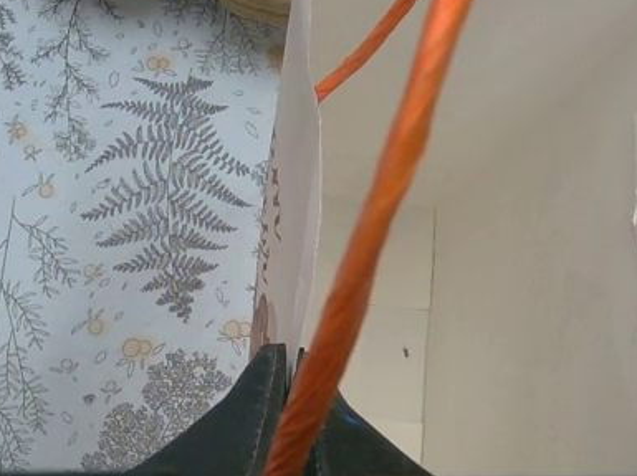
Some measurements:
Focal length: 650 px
Question: What distance is the spot at pixel 220,195 from the camera at?
Answer: ~16.0 inches

Question: Compare the spot at pixel 32,379 with the spot at pixel 512,253: which one is closer to the camera?
Answer: The spot at pixel 512,253

Question: Is the camera closer to the spot at pixel 70,293 than to the spot at pixel 249,453? Return a boolean.
Answer: False

Question: Looking at this photo, what's the depth of the spot at pixel 469,162?
Answer: ~13.2 inches

Question: I want to know how far the spot at pixel 149,281 is from the camera.
Answer: ~15.1 inches

Question: I'm wondering how far the spot at pixel 249,453 is from the spot at pixel 469,162.
Answer: ~10.8 inches

Question: Please determine how far apart the spot at pixel 70,293 and the spot at pixel 32,379 are.
Answer: ~2.1 inches

Question: The spot at pixel 512,253 from the spot at pixel 220,195, distance?
Answer: ~7.3 inches

